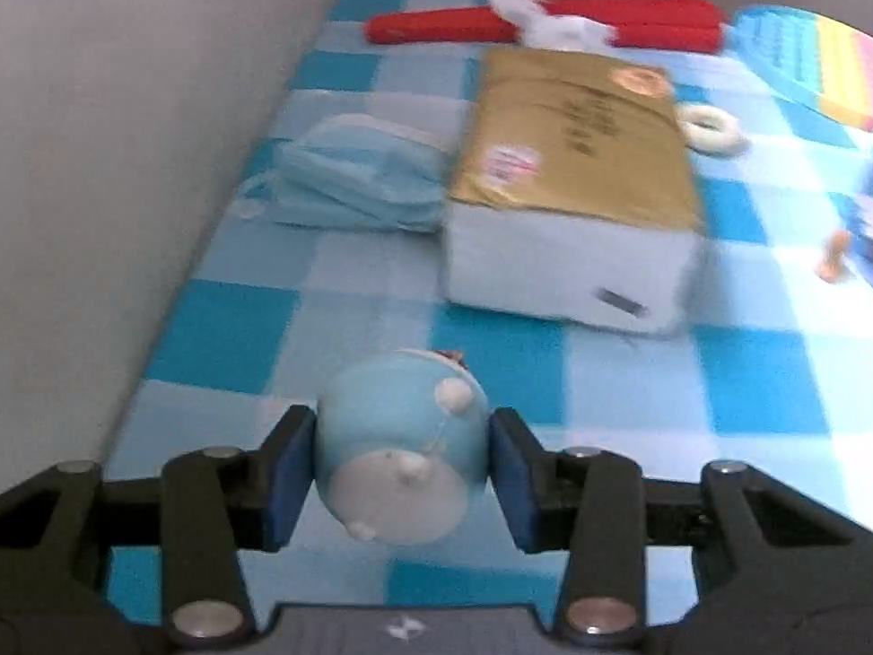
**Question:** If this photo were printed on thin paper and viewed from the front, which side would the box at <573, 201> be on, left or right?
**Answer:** right

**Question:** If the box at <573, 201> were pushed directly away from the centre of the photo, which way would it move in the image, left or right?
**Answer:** right

